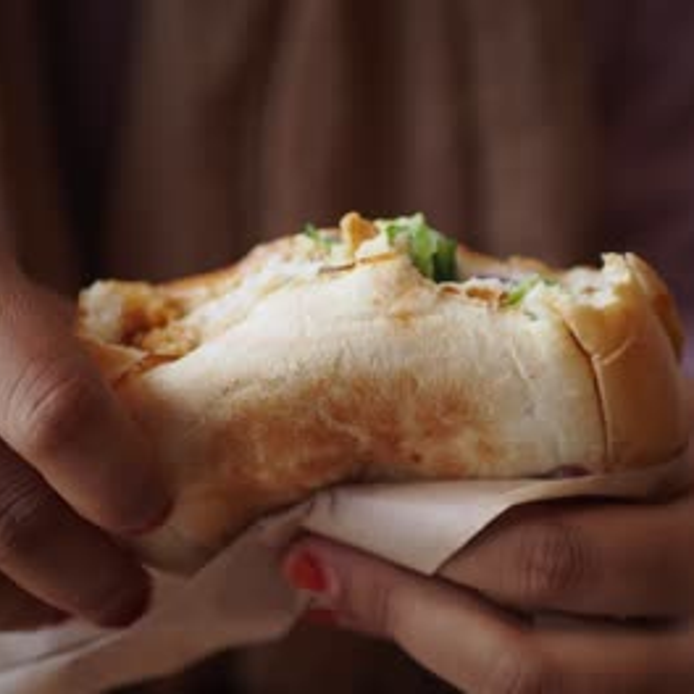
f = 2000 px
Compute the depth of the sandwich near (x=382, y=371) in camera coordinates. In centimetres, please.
Approximately 38.6 cm

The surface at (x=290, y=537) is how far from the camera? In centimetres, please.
Approximately 41.8 cm

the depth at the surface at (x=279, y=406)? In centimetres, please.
Approximately 38.8 cm

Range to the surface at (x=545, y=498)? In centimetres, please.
Approximately 39.6 cm

